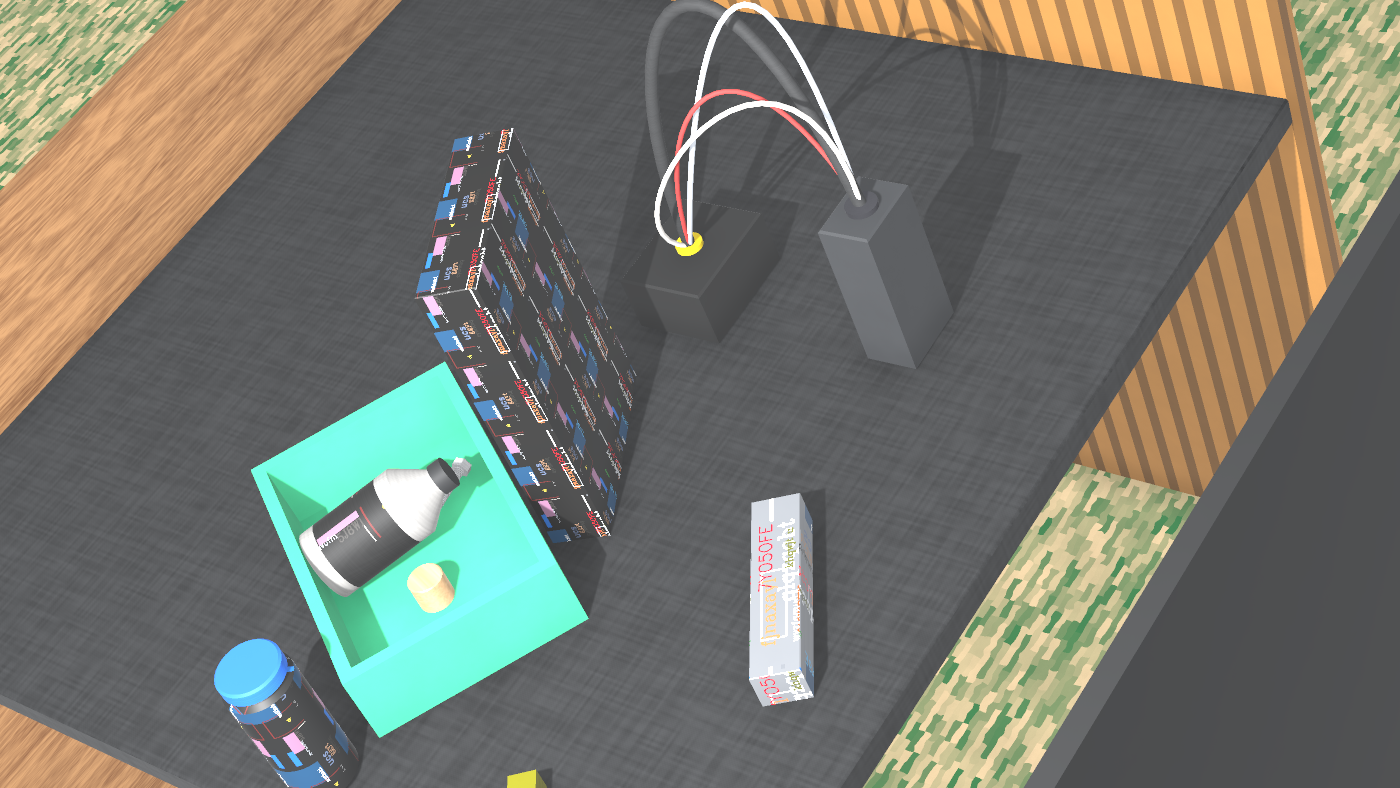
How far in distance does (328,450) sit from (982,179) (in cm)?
65.1

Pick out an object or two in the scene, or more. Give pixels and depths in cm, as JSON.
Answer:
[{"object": "cylinder", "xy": [431, 587], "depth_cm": 212.0}, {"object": "box", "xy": [781, 600], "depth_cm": 197.6}]

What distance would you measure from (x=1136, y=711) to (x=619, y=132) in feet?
3.272

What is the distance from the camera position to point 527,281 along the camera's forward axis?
2040mm

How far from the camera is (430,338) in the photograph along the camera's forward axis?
2.401 m

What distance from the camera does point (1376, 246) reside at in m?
1.920

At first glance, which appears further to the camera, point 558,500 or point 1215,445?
point 1215,445

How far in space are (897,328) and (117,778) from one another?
44.69 inches

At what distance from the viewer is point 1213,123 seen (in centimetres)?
224.9

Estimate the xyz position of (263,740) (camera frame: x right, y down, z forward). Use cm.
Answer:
(-34.8, 27.6, 197.4)

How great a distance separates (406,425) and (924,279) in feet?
1.623

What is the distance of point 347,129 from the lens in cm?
269.0

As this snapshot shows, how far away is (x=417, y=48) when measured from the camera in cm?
275.4

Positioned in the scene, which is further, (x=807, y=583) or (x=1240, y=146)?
(x=1240, y=146)

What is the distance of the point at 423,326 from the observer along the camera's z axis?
2417 mm

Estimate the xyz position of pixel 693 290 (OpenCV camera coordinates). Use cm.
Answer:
(-0.6, -9.3, 222.7)

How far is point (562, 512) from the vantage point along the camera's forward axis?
6.966 feet
